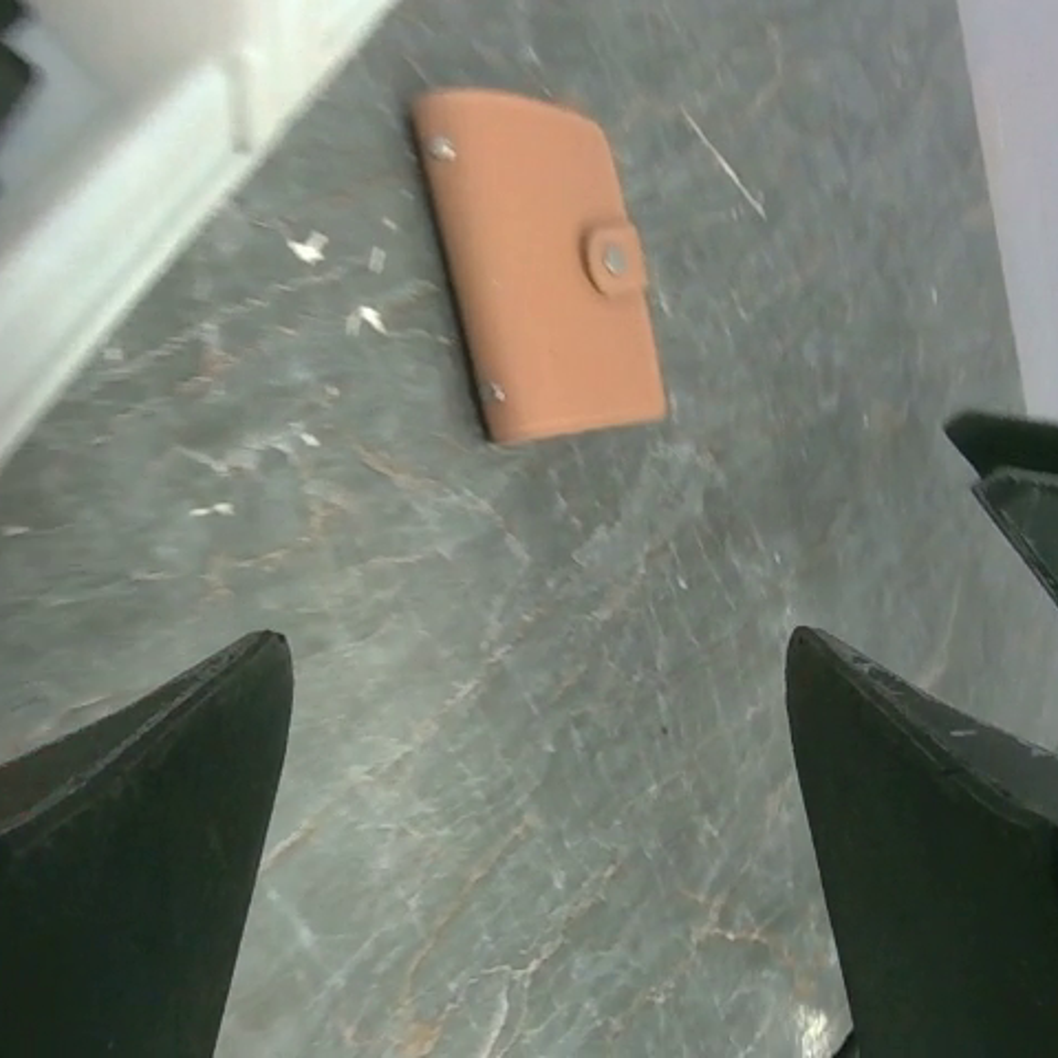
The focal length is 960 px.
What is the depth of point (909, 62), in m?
0.59
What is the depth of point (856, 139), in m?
0.52
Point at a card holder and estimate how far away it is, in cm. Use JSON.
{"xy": [541, 243], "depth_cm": 29.2}
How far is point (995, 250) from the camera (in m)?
0.68
